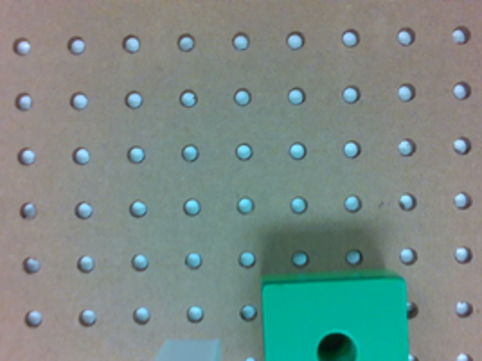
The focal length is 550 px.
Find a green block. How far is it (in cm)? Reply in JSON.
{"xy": [337, 327], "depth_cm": 22.9}
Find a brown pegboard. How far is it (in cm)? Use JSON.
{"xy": [436, 63], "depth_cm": 25.6}
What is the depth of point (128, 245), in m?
0.259
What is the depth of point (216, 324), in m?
0.261
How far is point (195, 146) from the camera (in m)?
0.257
